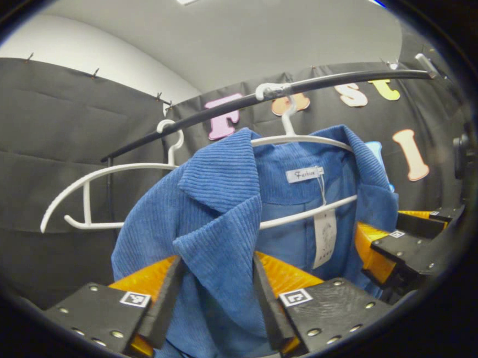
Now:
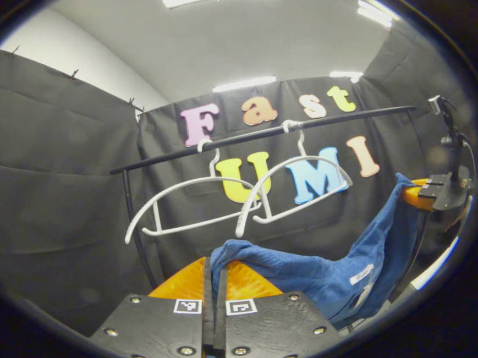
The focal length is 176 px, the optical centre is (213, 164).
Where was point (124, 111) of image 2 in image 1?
[150, 105]
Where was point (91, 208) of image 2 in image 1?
[105, 197]
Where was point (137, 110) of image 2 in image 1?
[165, 104]
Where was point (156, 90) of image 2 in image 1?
[193, 86]
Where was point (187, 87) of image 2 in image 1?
[224, 81]
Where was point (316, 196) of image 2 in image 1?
hidden
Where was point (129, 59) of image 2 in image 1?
[161, 57]
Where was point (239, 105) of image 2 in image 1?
hidden
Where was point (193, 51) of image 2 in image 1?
[223, 45]
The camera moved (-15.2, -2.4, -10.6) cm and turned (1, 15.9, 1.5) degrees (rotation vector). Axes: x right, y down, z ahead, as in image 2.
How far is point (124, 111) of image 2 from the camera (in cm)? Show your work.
Match in image 1: (150, 105)
Lens distortion: too large to triangulate
Depth ≈ 122.5 cm
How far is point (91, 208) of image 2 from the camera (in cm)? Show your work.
Match in image 1: (105, 197)
Lens distortion: too large to triangulate
Depth ≈ 71.6 cm
